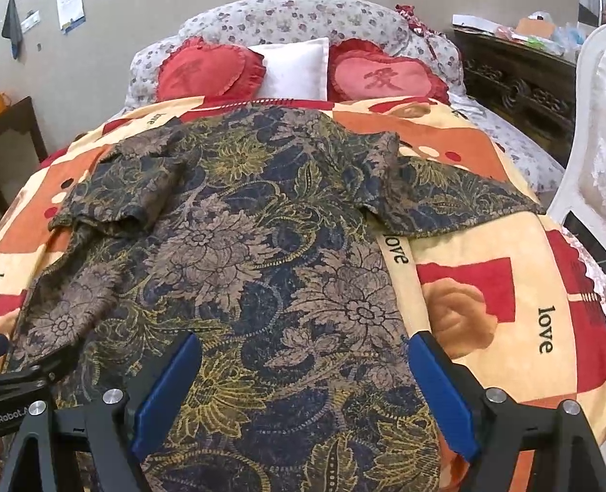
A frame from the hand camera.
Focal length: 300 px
1. Judging from the image, how far is the white pillow at <295, 65> from the point at <148, 446>?
approx 100.6 cm
2. what depth is the white pillow at <295, 65> at
Its depth is about 83.5 cm.
3. What's the distance from my viewpoint to the point at <148, 446>?
The point at <148, 446> sits about 6.0 cm away.
4. Distance from camera to the point at <450, 47>: does it exceed 50 cm?
yes
5. Camera-to-point at <480, 212> range?
Around 35.8 cm.
6. Does the camera see the point at <466, 96> from a shorter distance than the point at <438, 189>?
no
